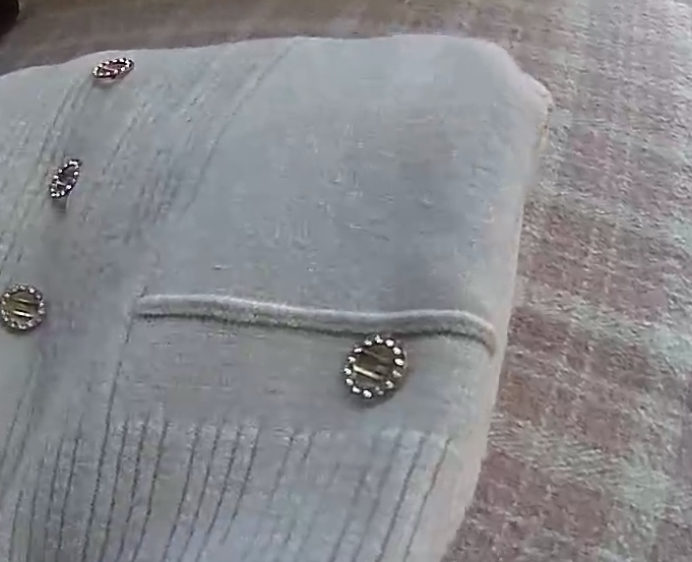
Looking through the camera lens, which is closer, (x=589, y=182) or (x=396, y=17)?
(x=589, y=182)

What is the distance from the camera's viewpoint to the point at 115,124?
151mm

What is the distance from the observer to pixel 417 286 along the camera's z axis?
0.357 feet

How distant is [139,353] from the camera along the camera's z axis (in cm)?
10.9

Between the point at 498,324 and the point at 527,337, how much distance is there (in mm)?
48

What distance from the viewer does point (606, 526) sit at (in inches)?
4.73

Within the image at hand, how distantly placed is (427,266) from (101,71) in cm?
11.3

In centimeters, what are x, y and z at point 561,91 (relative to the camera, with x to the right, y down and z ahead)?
(8.0, -7.2, 21.5)

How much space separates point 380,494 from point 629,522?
0.067 metres

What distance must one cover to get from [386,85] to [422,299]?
0.055m

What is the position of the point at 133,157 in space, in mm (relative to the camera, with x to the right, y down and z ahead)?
(-49, -31, 142)

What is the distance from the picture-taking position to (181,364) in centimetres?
10.7

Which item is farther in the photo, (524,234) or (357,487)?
(524,234)

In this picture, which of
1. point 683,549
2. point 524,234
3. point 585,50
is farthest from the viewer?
point 585,50

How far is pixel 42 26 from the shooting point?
35.8 cm

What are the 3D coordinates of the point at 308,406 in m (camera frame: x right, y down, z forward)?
(-0.006, 0.020, 0.101)

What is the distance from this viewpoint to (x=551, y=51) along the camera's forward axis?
23.4 centimetres

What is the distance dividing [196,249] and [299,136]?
0.033m

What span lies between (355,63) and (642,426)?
10.6 cm

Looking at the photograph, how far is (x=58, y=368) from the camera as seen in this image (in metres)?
0.119

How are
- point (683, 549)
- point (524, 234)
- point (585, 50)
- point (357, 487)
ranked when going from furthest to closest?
point (585, 50) → point (524, 234) → point (683, 549) → point (357, 487)

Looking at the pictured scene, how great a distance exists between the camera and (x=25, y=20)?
14.92 inches

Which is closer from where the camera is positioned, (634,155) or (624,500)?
(624,500)
